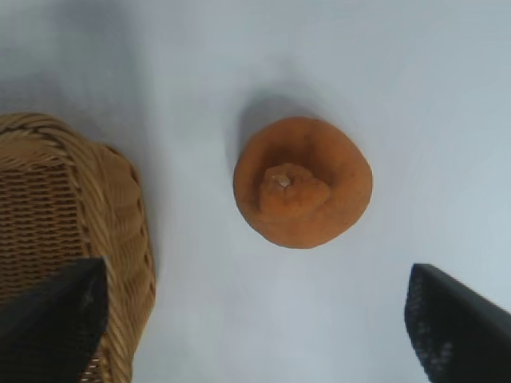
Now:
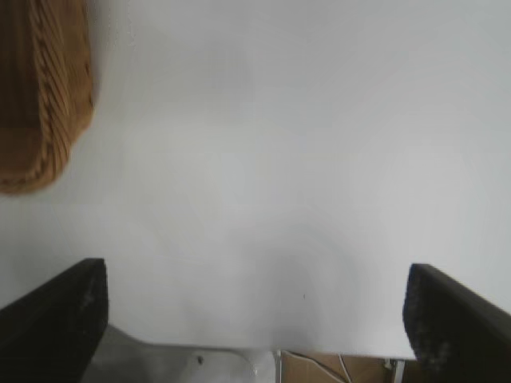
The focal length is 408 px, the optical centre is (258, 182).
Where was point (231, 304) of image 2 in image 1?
out of view
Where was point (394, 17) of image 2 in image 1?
[477, 168]
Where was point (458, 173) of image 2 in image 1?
out of view
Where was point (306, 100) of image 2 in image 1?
[379, 261]
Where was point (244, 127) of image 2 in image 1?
[311, 289]
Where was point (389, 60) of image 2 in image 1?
[476, 215]
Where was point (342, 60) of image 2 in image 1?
[419, 217]
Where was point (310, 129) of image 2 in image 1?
[386, 292]
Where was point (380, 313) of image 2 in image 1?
out of view
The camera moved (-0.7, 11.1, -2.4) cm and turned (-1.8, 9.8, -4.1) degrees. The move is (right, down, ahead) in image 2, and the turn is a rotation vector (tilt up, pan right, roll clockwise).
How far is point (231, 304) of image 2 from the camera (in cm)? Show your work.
Same point in image 1: out of view, so can't triangulate
Depth: about 35.3 cm
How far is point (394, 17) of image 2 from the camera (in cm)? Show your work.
Same point in image 1: (477, 168)
Lens distortion: small
With the camera's turn undone = (477, 168) rotated by (1.8, -9.8, 4.1) degrees = (395, 169)
Parallax in y = 169 - 17 = 152 px
Pixels from centre = 169 - 182 = -13 px
Depth = (focal length * move down - pixels from centre * move ahead) / parallax = (408 * 11.1 - (-13) * (-2.4)) / 152 = (4528.8 - 31.2) / 152 = 4497.6 / 152 = 29.6 cm
